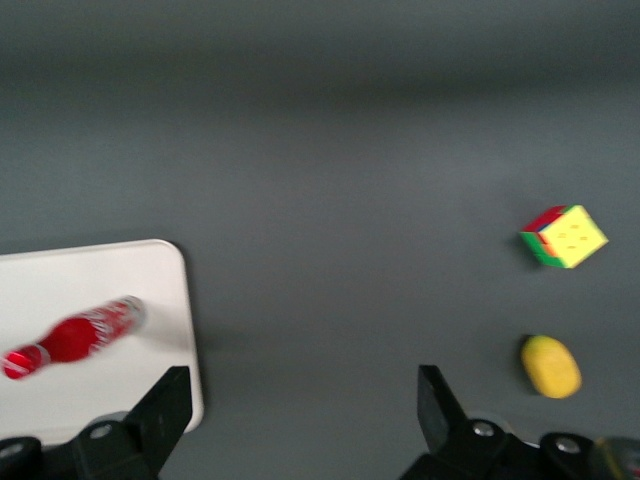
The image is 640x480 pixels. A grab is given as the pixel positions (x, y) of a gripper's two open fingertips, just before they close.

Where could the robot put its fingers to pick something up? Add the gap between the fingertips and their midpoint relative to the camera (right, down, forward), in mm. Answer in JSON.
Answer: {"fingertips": [[516, 376], [572, 349]], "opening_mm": 81, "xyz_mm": [290, 162, 505]}

